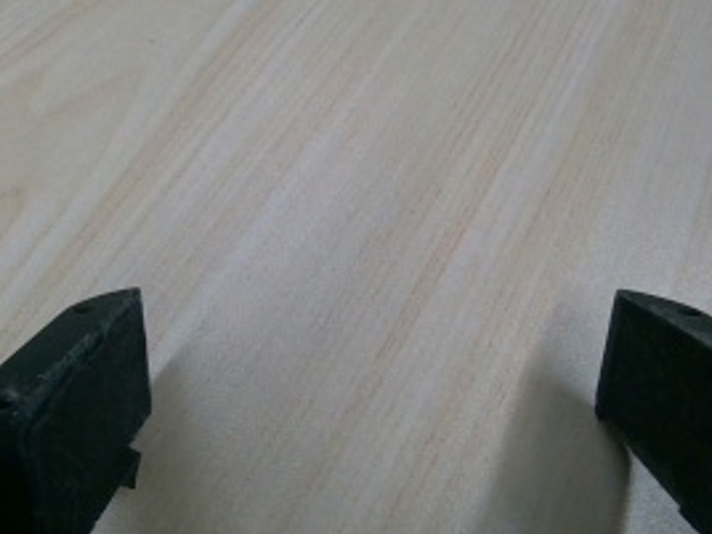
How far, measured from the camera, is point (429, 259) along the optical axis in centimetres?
12.1

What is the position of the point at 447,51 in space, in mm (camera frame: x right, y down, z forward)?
(23, -55, 151)

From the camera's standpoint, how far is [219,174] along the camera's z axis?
0.13 metres

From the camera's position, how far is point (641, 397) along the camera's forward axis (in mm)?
85

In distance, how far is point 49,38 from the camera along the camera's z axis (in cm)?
14.7

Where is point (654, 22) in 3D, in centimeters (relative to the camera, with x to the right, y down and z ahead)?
(7.9, -6.5, 16.0)

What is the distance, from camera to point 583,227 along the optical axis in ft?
0.41

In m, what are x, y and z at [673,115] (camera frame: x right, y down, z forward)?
(0.076, -0.036, 0.144)

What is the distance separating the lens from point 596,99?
145mm

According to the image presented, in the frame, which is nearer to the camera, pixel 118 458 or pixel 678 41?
pixel 118 458

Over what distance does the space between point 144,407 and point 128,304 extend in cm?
2.0

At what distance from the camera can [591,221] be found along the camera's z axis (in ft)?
0.42

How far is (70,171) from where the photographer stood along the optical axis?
12.7 centimetres

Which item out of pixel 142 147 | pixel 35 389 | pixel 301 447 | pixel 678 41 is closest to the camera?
pixel 35 389

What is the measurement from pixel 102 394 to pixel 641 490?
0.293 feet

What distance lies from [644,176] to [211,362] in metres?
0.10

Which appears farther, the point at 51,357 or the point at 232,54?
the point at 232,54

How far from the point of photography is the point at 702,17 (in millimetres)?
162

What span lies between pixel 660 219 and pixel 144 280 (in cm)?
11.0

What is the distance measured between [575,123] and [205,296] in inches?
3.74

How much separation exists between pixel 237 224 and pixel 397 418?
0.05 m

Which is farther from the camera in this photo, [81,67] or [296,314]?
[81,67]

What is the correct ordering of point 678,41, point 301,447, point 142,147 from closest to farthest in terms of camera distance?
point 301,447 → point 142,147 → point 678,41
